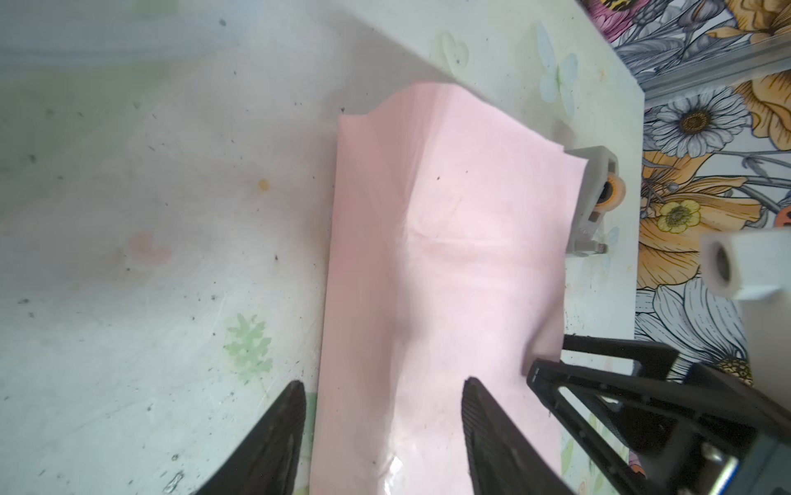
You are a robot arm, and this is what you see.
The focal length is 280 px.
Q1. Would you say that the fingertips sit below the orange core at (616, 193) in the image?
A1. Yes.

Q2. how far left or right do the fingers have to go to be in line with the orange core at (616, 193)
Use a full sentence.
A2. To line the gripper up with the orange core at (616, 193), it needs to move 25.3 centimeters right.

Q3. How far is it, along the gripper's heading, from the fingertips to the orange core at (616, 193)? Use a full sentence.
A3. Counting only the direction the gripper points, the orange core at (616, 193) is ahead of the jaw tips by 22.4 centimeters.

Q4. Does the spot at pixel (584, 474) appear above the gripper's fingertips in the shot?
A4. No.

